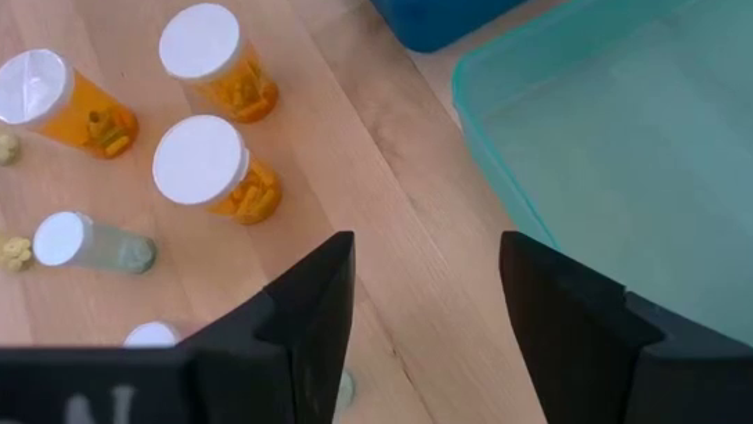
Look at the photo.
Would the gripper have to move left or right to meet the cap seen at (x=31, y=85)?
left
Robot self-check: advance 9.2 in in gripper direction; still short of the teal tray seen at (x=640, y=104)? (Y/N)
N
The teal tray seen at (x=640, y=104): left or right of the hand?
right
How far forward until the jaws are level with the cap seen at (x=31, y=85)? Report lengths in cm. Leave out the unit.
13.5
